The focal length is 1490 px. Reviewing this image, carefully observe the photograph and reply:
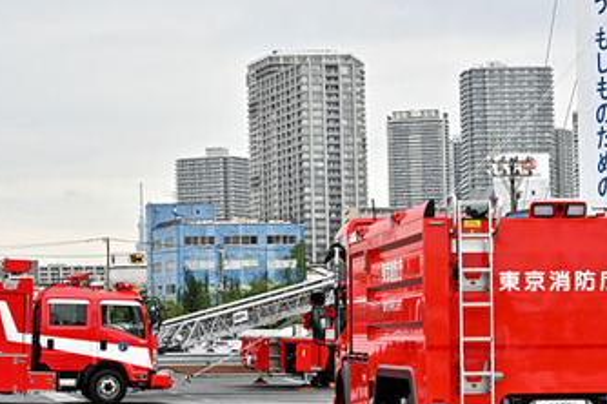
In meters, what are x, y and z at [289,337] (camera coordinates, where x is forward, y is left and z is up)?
(47.02, 0.43, -4.29)

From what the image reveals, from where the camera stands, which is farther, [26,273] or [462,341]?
[26,273]

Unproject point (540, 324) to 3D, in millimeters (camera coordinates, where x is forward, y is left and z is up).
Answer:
(13651, -2183, -1129)

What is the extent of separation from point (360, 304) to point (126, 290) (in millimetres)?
22447

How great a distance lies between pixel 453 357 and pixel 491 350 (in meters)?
0.36

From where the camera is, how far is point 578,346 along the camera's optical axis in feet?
44.9

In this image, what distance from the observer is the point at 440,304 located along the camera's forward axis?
1343 centimetres

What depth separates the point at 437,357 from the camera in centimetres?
1336

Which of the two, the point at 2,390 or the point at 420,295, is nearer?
the point at 420,295

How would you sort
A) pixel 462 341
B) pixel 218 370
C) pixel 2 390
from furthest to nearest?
pixel 218 370, pixel 2 390, pixel 462 341

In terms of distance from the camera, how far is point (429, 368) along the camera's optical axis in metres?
13.3

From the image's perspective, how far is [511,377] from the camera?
44.4 feet

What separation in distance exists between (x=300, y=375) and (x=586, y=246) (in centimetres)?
3406

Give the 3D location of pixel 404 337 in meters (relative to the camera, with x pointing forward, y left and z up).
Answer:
(14.24, -0.97, -1.30)

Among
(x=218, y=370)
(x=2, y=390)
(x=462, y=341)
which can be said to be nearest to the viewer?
(x=462, y=341)

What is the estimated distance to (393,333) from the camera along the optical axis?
1477 centimetres

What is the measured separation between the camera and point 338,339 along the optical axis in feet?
59.5

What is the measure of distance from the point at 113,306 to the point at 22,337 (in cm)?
259

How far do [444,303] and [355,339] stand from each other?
353cm

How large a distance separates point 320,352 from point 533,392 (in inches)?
1304

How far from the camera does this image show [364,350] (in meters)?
16.3

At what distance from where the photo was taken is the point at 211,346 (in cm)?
7183

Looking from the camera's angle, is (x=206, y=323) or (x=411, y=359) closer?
(x=411, y=359)
